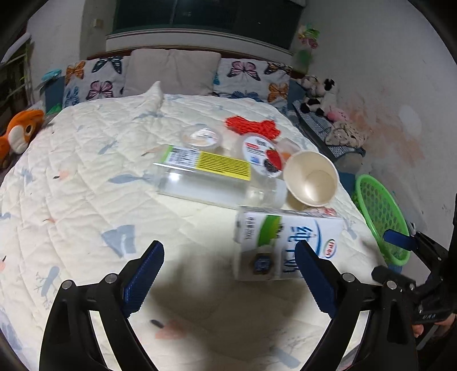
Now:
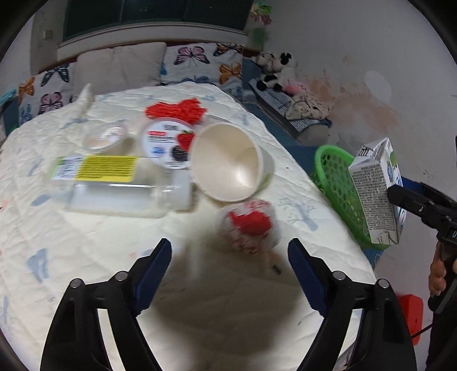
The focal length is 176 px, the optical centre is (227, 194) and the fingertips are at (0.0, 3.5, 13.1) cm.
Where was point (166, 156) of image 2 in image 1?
[261, 165]
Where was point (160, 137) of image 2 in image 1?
[255, 149]
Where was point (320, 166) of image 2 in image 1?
[360, 192]
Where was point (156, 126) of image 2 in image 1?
[251, 140]
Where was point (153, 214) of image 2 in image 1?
[249, 210]
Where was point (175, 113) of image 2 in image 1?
[258, 130]
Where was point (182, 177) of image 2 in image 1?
[282, 185]
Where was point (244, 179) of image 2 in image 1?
[309, 193]
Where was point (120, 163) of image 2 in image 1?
[236, 164]
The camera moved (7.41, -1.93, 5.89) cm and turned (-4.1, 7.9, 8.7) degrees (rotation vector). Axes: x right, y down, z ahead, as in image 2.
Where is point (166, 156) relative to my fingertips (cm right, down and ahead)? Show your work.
In image 1: (261, 165)
Lens distortion: small
With the camera's turn undone = (261, 165) rotated by (4.1, -7.9, -8.7) degrees = (231, 149)
Disparity in x = 231 - 166 = 65 px
Pixels from centre = 231 - 227 = 4 px
Depth = (focal length · move right - pixels from centre · move ahead) / disparity = (176 · 7.41 - 4 · 5.89) / 65 = (1304.16 - 23.56) / 65 = 1280.6 / 65 = 19.7 cm
Right of the camera ≈ -7.3 cm
Down from the camera ≈ -4.5 cm
From the fingertips = (right, down, depth) - fingertips = (-7.3, -4.5, 19.7) - (0.0, 3.5, 13.1) = (-7.3, -8.0, 6.6) cm
Would closing now pinch that exact spot? no
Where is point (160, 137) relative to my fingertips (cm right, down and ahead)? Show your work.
In image 1: (255, 149)
Lens distortion: too large to triangulate
Estimated depth ≈ 19.2 cm
Right of the camera ≈ -8.0 cm
Down from the camera ≈ -6.8 cm
From the fingertips = (right, down, depth) - fingertips = (-8.0, -6.8, 19.2) - (0.0, 3.5, 13.1) = (-8.0, -10.3, 6.1) cm
Would closing now pinch that exact spot? no
